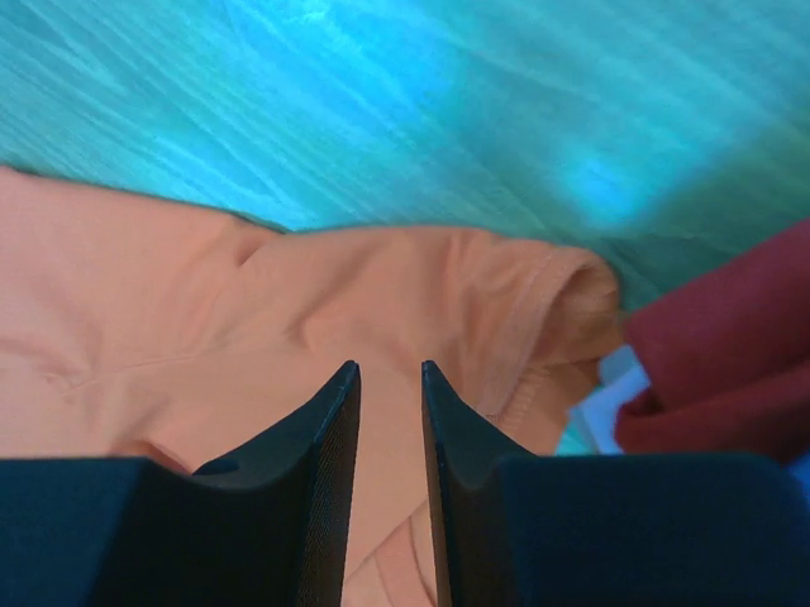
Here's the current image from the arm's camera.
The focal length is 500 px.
To center the gripper on the fabric at (722, 344), go left or right? Answer: Right
Robot self-check: advance 0.04 m in gripper direction; still short of the cloth at (167, 329)? Answer yes or no. Answer: Yes
How far laterally do the gripper fingers have to travel to be aligned with the cloth at (167, 329) in meters? Answer: 0.105 m left
Please tell me the depth of the fabric at (722, 344) as seen from the camera. [meters] Answer: 0.121 m
